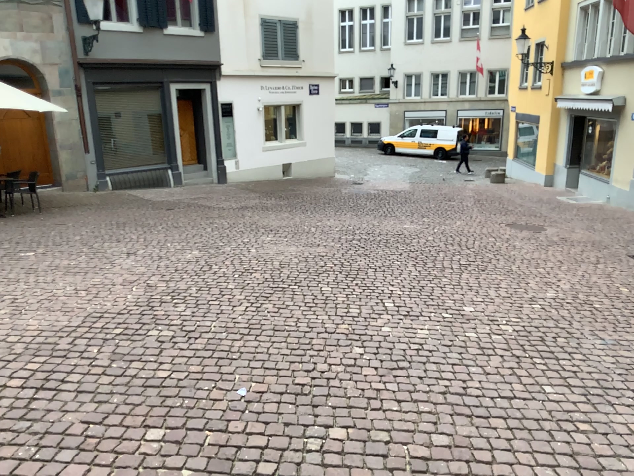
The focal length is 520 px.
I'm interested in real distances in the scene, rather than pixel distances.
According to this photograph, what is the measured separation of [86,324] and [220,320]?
1.04 metres

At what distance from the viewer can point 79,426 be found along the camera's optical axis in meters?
2.69

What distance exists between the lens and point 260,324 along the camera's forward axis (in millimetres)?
4289

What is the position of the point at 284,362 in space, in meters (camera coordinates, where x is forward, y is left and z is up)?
(3.59, 0.18, -0.85)

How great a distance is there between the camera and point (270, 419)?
285 cm

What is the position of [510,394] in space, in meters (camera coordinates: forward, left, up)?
(3.26, -1.24, -0.97)

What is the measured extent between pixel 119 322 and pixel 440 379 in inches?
99.2

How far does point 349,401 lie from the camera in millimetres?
3086

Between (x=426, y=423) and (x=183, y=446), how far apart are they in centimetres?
130

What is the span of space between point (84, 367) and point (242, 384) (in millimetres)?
1046

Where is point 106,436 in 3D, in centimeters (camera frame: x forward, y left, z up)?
(261, 102, -99)

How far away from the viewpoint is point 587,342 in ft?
14.1

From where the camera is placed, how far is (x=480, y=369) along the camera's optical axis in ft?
11.9

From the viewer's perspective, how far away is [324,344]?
3.94 meters

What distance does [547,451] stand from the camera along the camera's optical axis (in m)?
2.66

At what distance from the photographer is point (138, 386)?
10.3 ft
